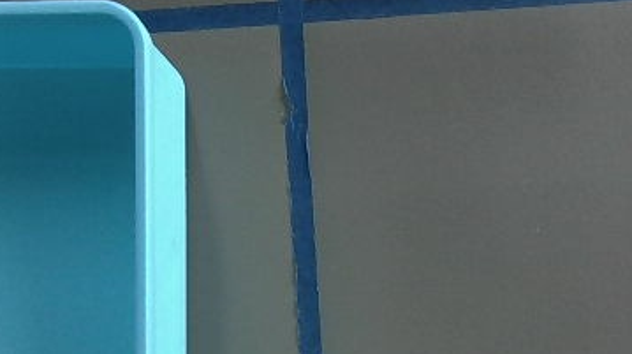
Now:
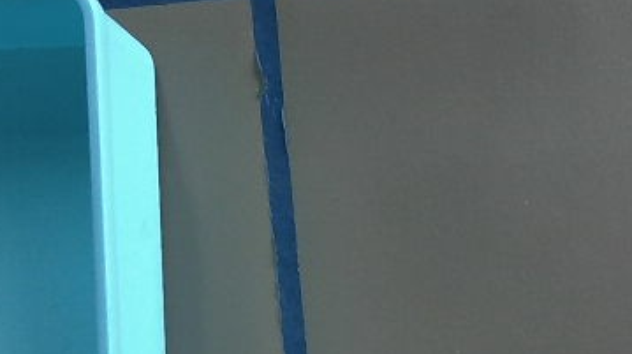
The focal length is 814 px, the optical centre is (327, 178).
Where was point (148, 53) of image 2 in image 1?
[181, 77]
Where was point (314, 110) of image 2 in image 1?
[337, 135]
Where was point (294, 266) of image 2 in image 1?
[313, 286]
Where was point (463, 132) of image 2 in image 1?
[480, 161]
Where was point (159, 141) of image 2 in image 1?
[187, 161]
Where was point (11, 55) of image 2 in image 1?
[47, 74]
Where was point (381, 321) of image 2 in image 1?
[395, 341]
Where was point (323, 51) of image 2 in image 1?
[347, 80]
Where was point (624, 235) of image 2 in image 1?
[631, 264]
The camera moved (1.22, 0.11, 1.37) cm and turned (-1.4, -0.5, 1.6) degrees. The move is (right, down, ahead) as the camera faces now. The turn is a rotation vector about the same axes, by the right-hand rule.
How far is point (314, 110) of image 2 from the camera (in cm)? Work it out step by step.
In image 1: (337, 135)
Lens distortion: small
Without the rotation = (337, 135) rotated by (1.4, 0.5, -1.6) degrees = (343, 115)
Shift in x = 343 - 314 = 29 px
Pixels from centre = 343 - 327 = 16 px
Depth = (focal length * move right - pixels from centre * move ahead) / shift = (814 * 1.22 - 16 * 1.37) / 29 = (993.08 - 21.92) / 29 = 971.16 / 29 = 33.5 cm
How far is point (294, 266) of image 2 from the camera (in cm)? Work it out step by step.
In image 1: (313, 286)
Lens distortion: small
Without the rotation = (313, 286) rotated by (1.4, 0.5, -1.6) degrees = (323, 266)
Shift in x = 323 - 294 = 29 px
Pixels from centre = 323 - 327 = -4 px
Depth = (focal length * move right - pixels from centre * move ahead) / shift = (814 * 1.22 - (-4) * 1.37) / 29 = (993.08 - (-5.48)) / 29 = 998.56 / 29 = 34.4 cm
